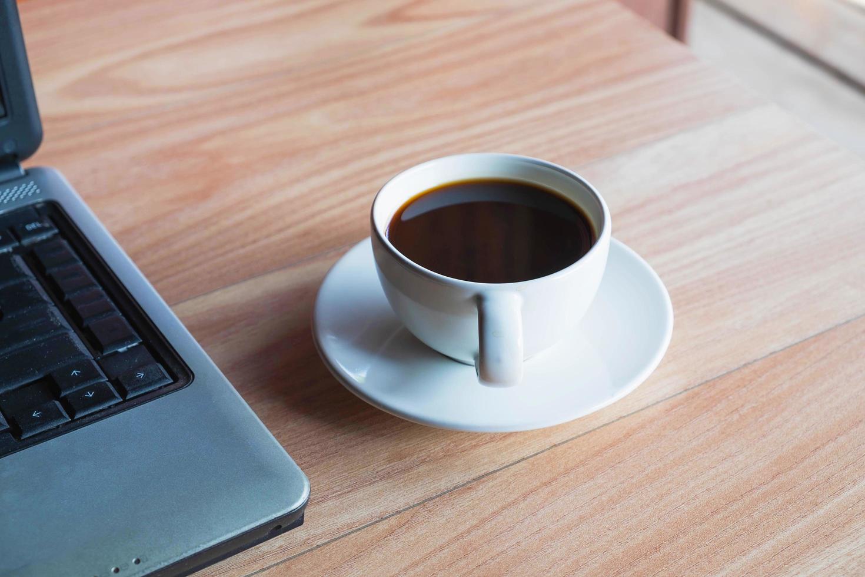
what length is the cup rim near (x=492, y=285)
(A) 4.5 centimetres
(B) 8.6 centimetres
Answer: (B)
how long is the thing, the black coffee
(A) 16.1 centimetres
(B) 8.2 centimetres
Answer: (B)
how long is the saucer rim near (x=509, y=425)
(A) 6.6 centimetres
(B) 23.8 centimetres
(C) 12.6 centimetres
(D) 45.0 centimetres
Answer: (C)
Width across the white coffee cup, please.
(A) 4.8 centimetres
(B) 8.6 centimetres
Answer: (B)
